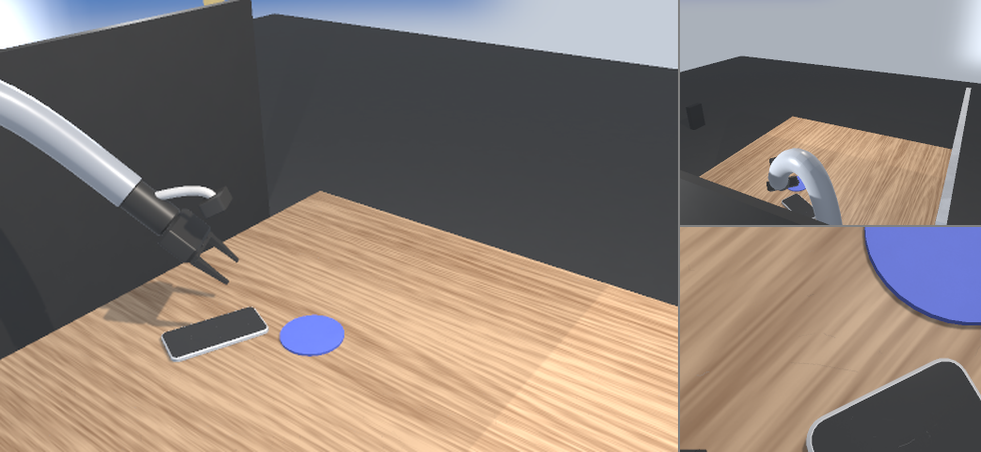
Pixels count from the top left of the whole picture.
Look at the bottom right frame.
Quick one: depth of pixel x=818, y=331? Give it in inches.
7.8 inches
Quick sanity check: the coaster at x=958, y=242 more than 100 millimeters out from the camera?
yes
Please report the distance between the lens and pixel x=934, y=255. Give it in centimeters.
21.0 centimeters
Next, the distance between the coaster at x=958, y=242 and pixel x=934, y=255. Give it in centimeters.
1.6 centimeters
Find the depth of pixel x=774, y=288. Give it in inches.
8.1 inches
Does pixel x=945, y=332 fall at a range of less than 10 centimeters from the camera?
no
